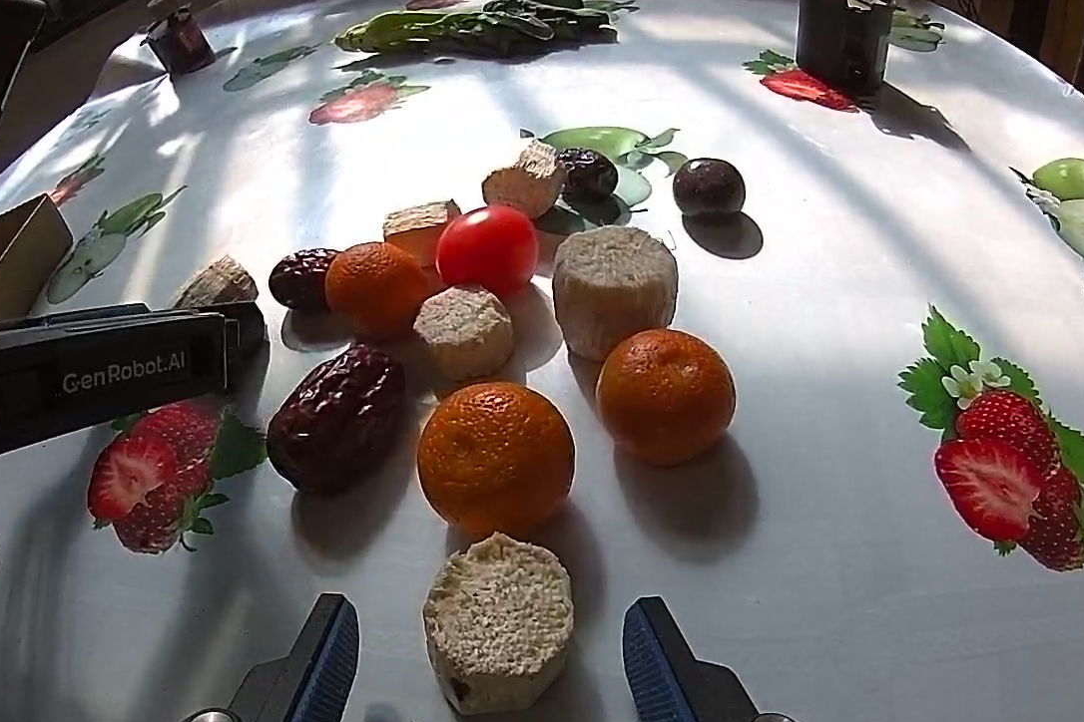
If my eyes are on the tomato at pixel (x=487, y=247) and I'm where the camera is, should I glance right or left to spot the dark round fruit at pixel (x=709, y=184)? right
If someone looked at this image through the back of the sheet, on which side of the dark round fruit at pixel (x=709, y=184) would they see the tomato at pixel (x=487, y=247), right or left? right
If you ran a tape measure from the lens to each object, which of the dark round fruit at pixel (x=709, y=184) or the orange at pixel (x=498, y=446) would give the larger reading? the dark round fruit
